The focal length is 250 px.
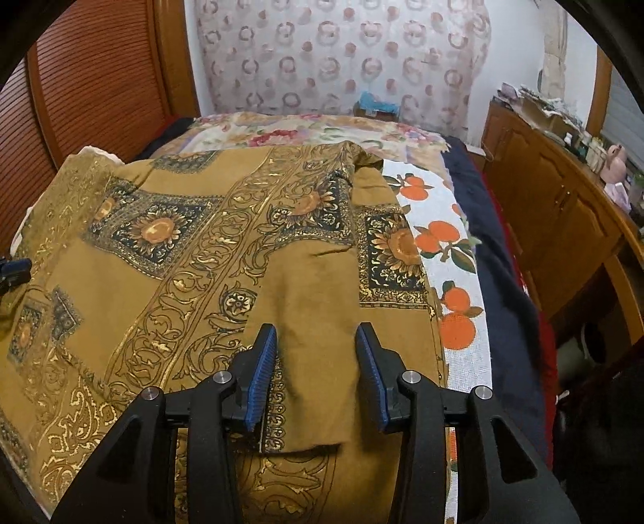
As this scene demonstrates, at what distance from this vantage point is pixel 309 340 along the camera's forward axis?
10.7cm

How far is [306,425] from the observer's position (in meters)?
0.09

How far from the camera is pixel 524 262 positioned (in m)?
0.99

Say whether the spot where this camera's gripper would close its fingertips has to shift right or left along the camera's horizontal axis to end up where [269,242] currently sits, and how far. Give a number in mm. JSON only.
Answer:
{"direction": "left", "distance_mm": 31}

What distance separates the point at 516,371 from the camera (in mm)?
323

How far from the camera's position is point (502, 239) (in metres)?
0.55

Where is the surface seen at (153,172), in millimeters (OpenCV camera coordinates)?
(-195, -114, 237)

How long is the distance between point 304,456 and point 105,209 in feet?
0.96

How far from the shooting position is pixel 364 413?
9.0 cm

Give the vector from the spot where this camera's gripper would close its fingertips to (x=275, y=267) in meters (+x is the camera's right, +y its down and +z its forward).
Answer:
(-0.024, -0.037, 0.013)

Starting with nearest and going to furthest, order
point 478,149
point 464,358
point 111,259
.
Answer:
point 464,358 < point 111,259 < point 478,149

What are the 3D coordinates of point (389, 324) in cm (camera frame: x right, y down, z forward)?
(3.8, 3.0, 12.3)

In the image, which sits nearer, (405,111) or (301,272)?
(301,272)

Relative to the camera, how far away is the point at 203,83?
1.60 meters

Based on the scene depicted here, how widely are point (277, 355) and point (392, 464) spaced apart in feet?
0.24

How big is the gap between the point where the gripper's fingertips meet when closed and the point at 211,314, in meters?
0.06

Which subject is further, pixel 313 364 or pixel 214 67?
pixel 214 67

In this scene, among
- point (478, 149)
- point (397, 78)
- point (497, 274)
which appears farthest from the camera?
point (478, 149)

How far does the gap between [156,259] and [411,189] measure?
0.23 metres

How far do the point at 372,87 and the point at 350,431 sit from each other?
2.04 metres

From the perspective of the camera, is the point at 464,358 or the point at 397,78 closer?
the point at 464,358

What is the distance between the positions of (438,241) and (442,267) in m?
0.03

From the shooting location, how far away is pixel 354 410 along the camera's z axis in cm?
8.9

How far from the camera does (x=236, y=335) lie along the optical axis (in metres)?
0.12

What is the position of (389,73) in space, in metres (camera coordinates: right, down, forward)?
(0.542, -1.428, 1.358)

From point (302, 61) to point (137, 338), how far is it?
2.06 m

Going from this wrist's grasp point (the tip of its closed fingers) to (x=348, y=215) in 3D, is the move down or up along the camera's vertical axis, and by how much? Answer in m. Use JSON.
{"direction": "up", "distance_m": 0.072}
